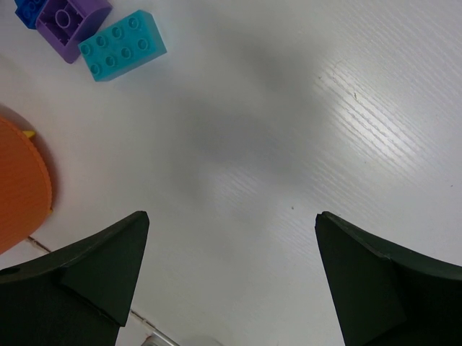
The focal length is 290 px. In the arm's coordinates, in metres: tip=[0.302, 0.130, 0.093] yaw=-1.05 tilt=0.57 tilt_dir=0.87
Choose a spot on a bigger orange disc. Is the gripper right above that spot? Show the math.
Bigger orange disc: at (24, 176)
Spot straight below the gripper: (258, 162)
Gap right in the image ≈ -0.207 m
Gap up in the image ≈ -0.013 m
Image right, in the arm's axes = (cos(yaw), sin(yaw)) = (cos(-1.05), sin(-1.05)) = (0.498, -0.867)
Image up, in the arm's axes = (-sin(yaw), cos(yaw)) = (0.867, 0.498)
Move = gap right × image right + gap up × image up = -0.207 × (0.498, -0.867) + (-0.013) × (0.867, 0.498) = (-0.114, 0.173) m
Goal = tip + move = (0.302, 0.130) + (-0.114, 0.173) = (0.188, 0.303) m
Length of the move = √((-0.114)² + 0.173²) = 0.207 m
Lined up (within 0.02 m)? 0.207 ≥ 0.02, so no
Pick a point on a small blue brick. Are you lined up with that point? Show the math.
Small blue brick: at (131, 42)
Spot straight below the gripper: (258, 162)
Gap right in the image ≈ -0.099 m
Gap up in the image ≈ 0.098 m
Image right, in the arm's axes = (cos(yaw), sin(yaw)) = (cos(-1.05), sin(-1.05)) = (0.498, -0.867)
Image up, in the arm's axes = (-sin(yaw), cos(yaw)) = (0.867, 0.498)
Move = gap right × image right + gap up × image up = -0.099 × (0.498, -0.867) + 0.098 × (0.867, 0.498) = (0.036, 0.135) m
Goal = tip + move = (0.302, 0.130) + (0.036, 0.135) = (0.338, 0.265) m
Length of the move = √(0.036² + 0.135²) = 0.140 m
Lined up (within 0.02 m)? 0.140 ≥ 0.02, so no
